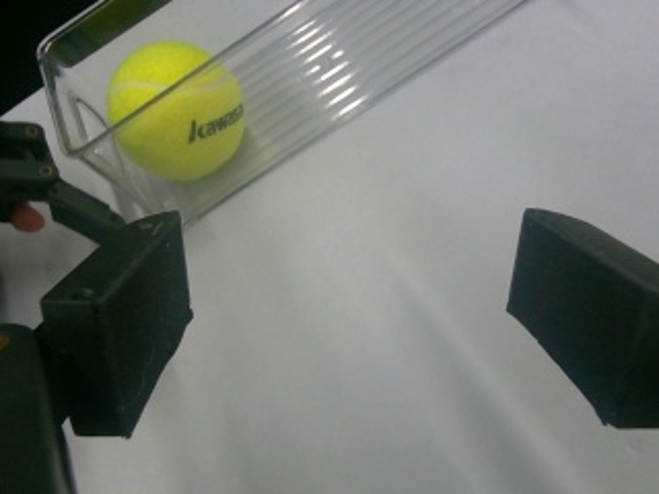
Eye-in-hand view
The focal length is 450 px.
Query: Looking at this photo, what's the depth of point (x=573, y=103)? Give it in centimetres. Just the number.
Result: 20.9
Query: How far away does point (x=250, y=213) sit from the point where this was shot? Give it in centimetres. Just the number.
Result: 23.4
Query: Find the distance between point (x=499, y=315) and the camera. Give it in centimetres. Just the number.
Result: 17.5
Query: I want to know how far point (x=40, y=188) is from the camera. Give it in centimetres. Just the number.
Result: 19.2
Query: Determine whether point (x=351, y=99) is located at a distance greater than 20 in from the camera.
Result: No
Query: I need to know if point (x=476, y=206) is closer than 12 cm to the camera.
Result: No
